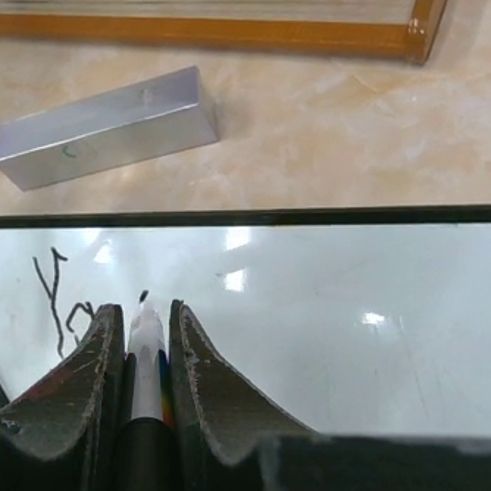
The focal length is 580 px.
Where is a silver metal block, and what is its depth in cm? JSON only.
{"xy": [147, 119], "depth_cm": 40.1}
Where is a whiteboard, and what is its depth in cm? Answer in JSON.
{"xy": [478, 330], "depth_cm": 18.4}
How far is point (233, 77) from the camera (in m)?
0.44
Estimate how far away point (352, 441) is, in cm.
4.1
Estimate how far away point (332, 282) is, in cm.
20.1
